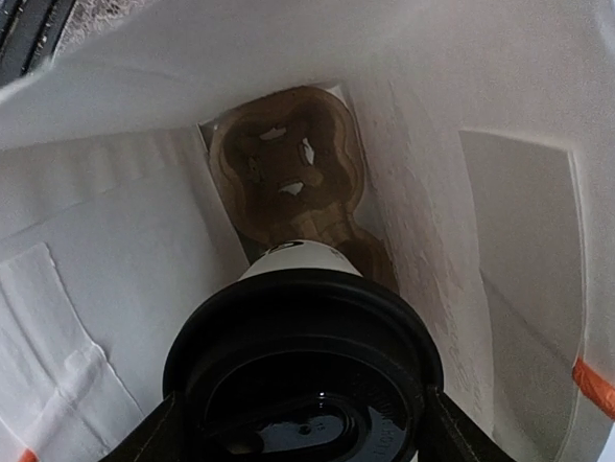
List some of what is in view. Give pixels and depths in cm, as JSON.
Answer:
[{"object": "lidded coffee", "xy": [299, 325], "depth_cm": 8.2}]

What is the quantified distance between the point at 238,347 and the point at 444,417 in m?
0.053

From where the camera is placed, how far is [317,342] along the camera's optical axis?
0.259 ft

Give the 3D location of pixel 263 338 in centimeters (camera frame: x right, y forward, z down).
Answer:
(-1.0, 8.0, 2.5)

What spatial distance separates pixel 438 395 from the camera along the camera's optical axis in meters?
0.084

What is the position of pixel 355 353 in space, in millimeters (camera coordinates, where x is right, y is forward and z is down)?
(11, 79, 28)

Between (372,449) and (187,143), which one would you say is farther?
(187,143)

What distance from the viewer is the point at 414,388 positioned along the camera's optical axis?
0.267ft

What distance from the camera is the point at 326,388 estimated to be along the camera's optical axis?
82 millimetres

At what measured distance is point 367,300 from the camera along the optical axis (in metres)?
0.090

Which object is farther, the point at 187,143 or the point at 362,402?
the point at 187,143

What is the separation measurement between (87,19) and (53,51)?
0.122 ft

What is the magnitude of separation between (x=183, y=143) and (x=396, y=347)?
9.46 inches

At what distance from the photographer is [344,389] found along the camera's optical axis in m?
0.082

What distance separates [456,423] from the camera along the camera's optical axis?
0.231 feet

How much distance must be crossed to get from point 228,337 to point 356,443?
45mm

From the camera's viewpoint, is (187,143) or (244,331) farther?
(187,143)

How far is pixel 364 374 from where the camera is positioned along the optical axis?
0.081 meters
